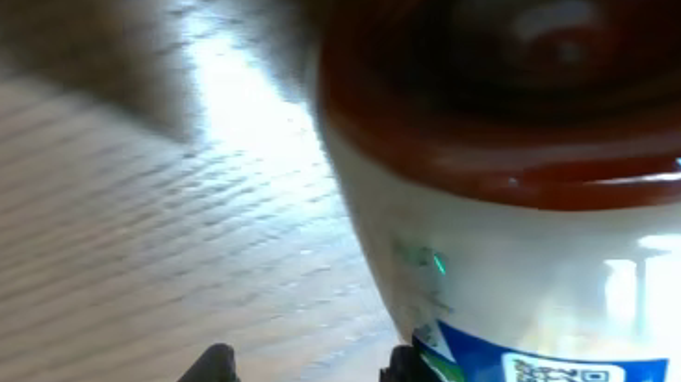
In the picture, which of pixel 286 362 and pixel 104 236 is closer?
pixel 104 236

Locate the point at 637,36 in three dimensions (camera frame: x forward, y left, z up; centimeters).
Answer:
(9.8, -4.7, 2.5)

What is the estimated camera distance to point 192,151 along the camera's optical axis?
11.4cm

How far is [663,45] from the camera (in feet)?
0.317

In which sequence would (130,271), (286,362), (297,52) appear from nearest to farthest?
1. (297,52)
2. (130,271)
3. (286,362)

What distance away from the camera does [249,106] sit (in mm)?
111

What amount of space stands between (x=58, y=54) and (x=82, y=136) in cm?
1.7

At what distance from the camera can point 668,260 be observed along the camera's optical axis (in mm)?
80

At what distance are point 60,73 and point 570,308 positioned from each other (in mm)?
87

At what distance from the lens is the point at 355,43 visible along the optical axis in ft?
0.340

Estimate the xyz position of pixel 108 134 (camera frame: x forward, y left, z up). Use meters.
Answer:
(0.107, 0.042, 0.010)

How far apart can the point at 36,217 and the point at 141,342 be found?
0.046m

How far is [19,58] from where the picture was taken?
0.094 meters

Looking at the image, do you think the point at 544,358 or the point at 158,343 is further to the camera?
the point at 158,343

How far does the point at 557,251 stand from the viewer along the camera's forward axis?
0.275 feet

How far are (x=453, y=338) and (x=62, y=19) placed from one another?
0.262 ft

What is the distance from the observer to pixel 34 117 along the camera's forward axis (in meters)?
0.101

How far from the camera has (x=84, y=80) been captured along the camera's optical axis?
0.099 m

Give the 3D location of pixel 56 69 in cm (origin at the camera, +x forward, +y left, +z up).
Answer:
(9.7, 4.7, 2.0)

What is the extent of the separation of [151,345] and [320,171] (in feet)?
0.210

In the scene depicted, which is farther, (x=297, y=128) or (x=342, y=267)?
(x=342, y=267)

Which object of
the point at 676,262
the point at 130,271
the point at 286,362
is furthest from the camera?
the point at 286,362

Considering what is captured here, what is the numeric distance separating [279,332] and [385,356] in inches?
1.44
